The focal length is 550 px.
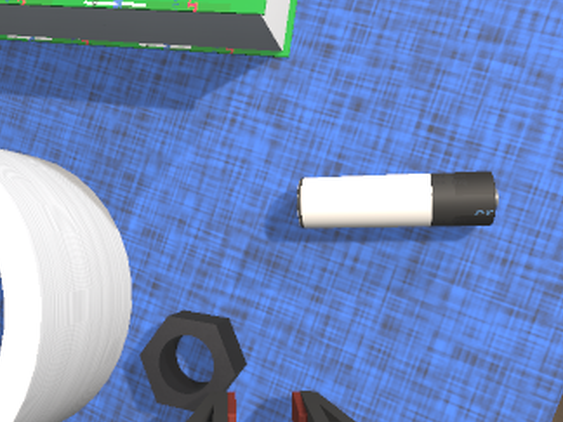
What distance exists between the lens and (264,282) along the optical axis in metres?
0.17

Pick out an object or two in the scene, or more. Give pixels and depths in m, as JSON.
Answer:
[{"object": "battery", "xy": [398, 200], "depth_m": 0.146}, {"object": "nut", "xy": [169, 369], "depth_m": 0.163}]

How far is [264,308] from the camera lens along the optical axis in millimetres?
166

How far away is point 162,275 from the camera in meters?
0.17

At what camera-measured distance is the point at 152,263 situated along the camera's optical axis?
173 mm

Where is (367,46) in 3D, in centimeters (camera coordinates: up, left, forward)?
(4.8, -2.4, 16.4)

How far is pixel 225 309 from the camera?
168 millimetres

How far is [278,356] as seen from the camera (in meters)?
0.16

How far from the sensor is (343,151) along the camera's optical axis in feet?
0.54

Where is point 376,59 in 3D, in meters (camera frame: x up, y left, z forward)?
(0.044, -0.027, 0.163)

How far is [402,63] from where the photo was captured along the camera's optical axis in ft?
0.53
